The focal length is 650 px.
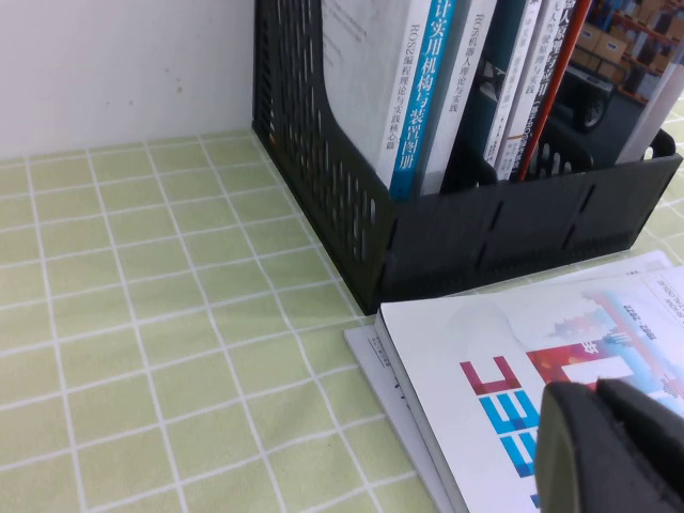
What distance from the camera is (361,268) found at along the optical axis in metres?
0.463

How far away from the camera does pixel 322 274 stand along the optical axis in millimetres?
495

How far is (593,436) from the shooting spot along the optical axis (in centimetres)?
9.0

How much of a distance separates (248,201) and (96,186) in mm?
125

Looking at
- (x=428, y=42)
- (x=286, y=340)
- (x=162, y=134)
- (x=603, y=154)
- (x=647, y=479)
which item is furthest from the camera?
(x=162, y=134)

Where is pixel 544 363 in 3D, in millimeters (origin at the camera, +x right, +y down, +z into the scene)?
(135, 68, 440)

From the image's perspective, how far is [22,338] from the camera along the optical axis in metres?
0.421

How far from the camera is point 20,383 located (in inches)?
15.57

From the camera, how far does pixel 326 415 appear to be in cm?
40.1

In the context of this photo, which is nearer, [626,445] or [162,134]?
[626,445]

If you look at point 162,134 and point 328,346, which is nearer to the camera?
point 328,346

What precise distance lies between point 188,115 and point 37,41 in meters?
0.140

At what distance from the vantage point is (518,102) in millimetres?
431

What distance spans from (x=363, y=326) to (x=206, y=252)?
137 millimetres

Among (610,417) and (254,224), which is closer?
(610,417)

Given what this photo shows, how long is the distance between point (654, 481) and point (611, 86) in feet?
1.560

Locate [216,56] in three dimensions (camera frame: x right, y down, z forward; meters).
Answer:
(-0.114, -0.184, 0.580)

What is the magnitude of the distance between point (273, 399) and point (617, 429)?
33.0 cm

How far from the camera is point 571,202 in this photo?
47.3cm

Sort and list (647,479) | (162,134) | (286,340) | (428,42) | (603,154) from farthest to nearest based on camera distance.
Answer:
(162,134) > (603,154) > (286,340) > (428,42) > (647,479)

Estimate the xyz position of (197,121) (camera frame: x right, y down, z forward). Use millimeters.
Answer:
(-139, -134, 614)

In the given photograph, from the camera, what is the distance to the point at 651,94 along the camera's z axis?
0.473 m

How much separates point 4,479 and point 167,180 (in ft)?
0.935
